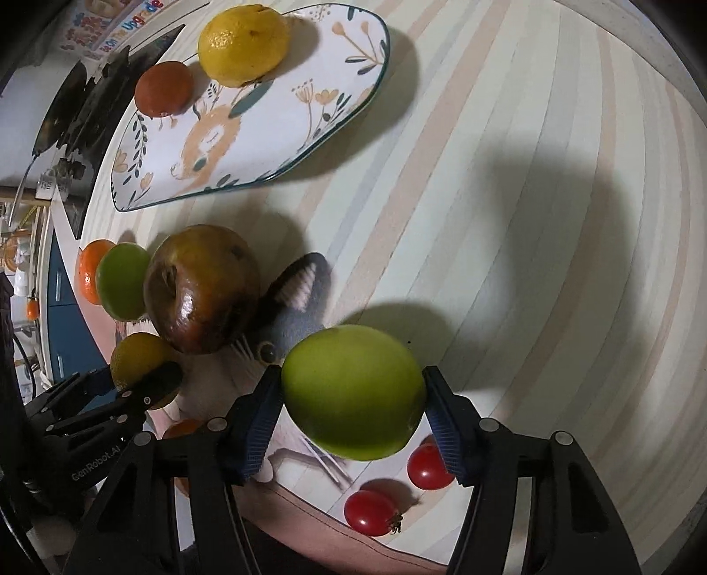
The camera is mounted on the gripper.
Question: Say the depth of point (210,120). [millimetres] Tell me briefly.
Answer: The camera is separated from point (210,120) by 153 millimeters.

Question: Give me the direct distance from point (242,270) to point (448,276). [millimetres] Tell me briefly.
Answer: Straight-line distance, point (242,270) to point (448,276): 93 millimeters.

Question: How far does point (244,251) lie from the point of view of this shot? [millimetres] Use a full sentence.
Answer: The distance from the camera to point (244,251) comes out to 120 millimeters.

Question: In this photo, does point (491,219) lie less than 200 millimeters from the point the shot was taken from? Write 1 for yes and 0 for no.
Answer: 1

Question: How far does point (448,276) lie from the point of view of this shot? [millimetres] Tell me briefly.
Answer: The depth at point (448,276) is 120 millimeters.

Question: What distance is point (241,79) from the camera at? [millimetres] Tell me briefly.
Answer: The image puts point (241,79) at a depth of 124 millimeters.

